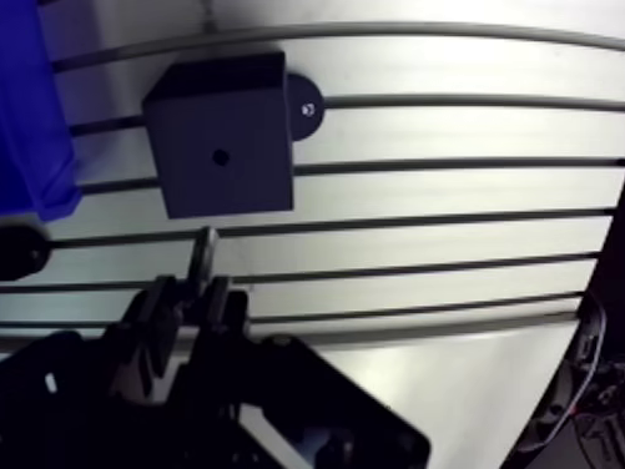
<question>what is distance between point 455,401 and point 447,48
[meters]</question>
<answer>about 0.389 m</answer>
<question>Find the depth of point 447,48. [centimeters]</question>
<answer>about 28.6 cm</answer>
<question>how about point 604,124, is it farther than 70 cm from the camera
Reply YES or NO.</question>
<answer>NO</answer>
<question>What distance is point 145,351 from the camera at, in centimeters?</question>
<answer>about 13.1 cm</answer>
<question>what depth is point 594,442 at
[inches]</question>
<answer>about 82.2 in</answer>
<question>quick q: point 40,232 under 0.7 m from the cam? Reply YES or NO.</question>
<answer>YES</answer>
